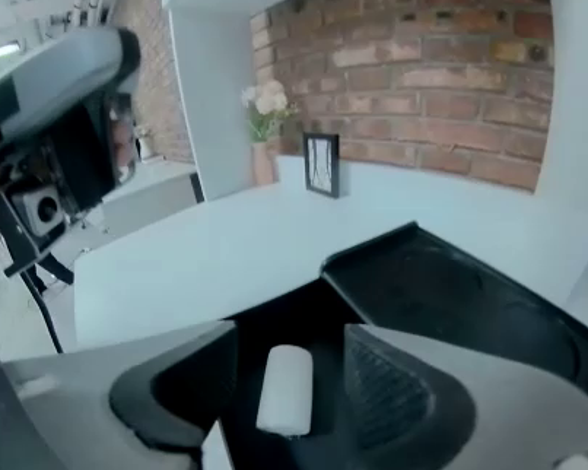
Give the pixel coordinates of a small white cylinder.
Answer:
(288, 388)

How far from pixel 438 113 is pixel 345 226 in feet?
1.077

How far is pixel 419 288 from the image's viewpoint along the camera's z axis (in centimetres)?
18.2

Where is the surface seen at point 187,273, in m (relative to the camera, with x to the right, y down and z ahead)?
(-0.177, 0.067, 0.347)

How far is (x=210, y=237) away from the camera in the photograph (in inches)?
17.33

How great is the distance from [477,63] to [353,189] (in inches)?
15.61

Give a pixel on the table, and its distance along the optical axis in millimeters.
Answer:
(218, 253), 391 millimeters

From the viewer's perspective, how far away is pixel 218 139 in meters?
0.553

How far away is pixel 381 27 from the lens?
354 mm

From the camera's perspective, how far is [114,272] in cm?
35.4

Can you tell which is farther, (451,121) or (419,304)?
(451,121)

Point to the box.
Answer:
[466, 298]

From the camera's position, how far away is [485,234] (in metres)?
0.364

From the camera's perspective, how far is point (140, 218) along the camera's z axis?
3.297 feet

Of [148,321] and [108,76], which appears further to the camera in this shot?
[148,321]

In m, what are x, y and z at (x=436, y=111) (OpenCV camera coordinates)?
(0.314, -0.262, 0.387)

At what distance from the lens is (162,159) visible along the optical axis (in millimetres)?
1605

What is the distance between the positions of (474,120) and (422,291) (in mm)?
419

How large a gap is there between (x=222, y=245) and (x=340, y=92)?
19.05 inches

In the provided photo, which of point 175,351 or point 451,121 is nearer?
point 175,351
